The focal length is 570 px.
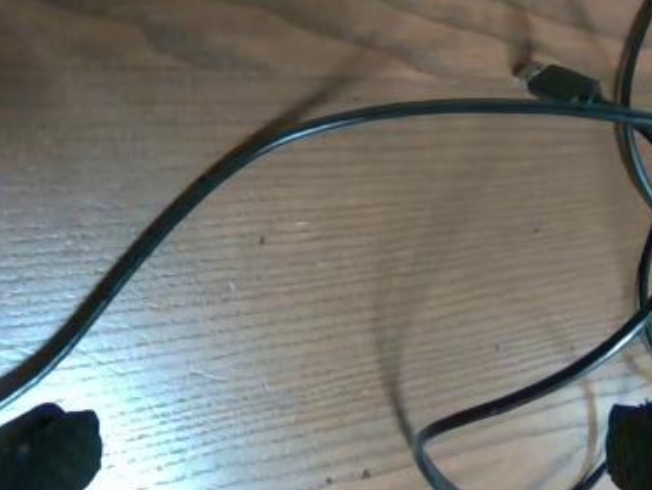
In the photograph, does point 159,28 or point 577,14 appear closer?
point 159,28

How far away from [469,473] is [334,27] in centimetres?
20.7

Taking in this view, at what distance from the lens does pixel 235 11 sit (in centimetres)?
18.1

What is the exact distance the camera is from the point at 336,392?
0.224m

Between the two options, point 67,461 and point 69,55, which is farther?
point 69,55

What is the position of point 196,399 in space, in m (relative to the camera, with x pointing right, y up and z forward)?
(-0.044, -0.053, 0.198)

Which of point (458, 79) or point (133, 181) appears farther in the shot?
point (458, 79)

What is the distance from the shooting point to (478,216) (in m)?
0.241

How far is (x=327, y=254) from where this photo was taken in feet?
0.693

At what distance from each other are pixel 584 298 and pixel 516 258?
56 mm

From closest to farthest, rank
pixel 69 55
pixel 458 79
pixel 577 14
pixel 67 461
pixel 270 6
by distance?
1. pixel 67 461
2. pixel 69 55
3. pixel 270 6
4. pixel 458 79
5. pixel 577 14

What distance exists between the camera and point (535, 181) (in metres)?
0.252

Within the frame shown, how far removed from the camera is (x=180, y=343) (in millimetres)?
192

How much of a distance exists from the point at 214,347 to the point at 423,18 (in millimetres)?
143

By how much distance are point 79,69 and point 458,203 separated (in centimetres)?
14.8

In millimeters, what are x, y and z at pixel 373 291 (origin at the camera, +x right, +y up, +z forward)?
(19, -18, 223)

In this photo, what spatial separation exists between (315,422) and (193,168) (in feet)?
0.353

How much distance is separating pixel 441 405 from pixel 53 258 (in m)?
0.167

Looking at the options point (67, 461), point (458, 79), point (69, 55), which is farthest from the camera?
point (458, 79)

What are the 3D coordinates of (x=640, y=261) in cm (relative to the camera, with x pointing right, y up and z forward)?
(17.1, -0.9, 29.8)

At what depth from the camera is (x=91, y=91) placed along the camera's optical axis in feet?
0.549

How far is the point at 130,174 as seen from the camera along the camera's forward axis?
176 millimetres

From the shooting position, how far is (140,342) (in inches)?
7.33
